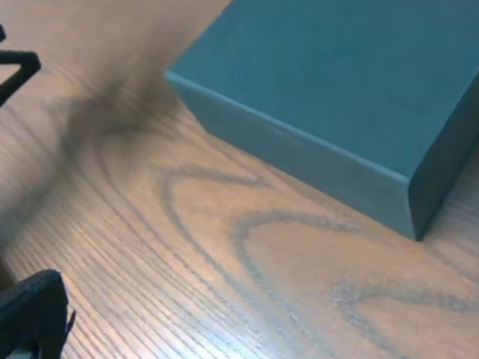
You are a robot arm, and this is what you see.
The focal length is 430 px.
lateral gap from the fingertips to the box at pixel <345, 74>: right: 1.8 in
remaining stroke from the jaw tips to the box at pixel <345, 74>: 7.4 in
